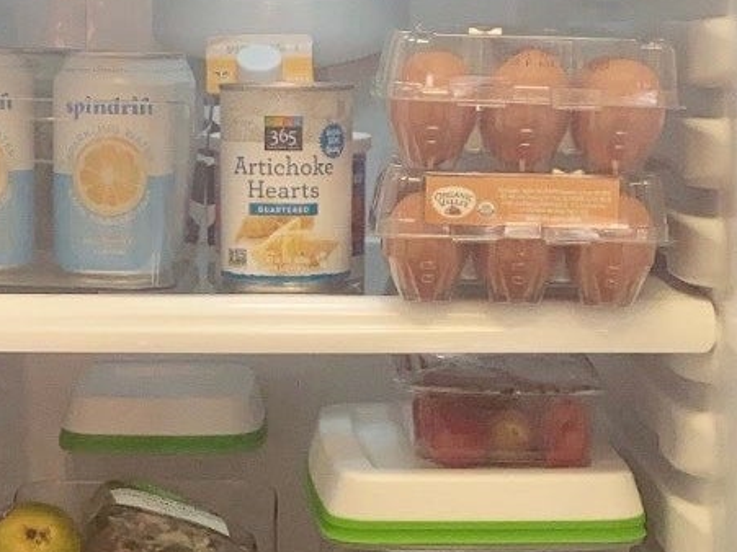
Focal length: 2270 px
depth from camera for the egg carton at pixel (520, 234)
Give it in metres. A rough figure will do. About 1.15m
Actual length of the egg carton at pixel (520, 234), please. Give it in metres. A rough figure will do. About 0.15m
